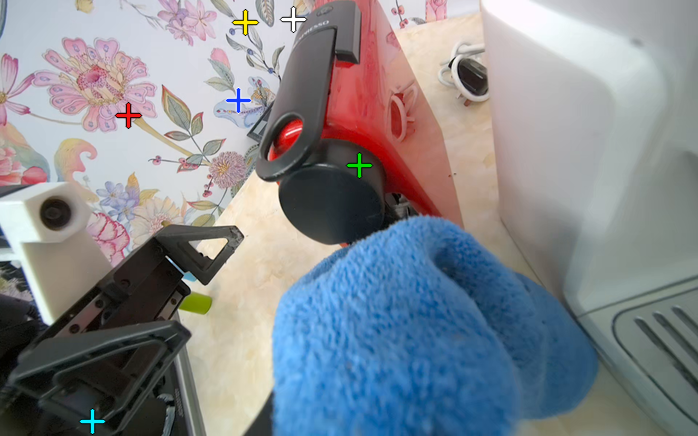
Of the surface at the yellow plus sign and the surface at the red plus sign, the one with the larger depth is the surface at the yellow plus sign.
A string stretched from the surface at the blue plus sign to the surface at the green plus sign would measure fifty-six centimetres.
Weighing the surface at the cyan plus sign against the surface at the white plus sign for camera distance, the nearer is the surface at the cyan plus sign.
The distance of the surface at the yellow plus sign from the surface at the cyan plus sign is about sixty-four centimetres.
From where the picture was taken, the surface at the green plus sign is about twelve centimetres away.
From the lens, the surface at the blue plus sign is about fifty-eight centimetres away.
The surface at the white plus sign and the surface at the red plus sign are forty-two centimetres apart.
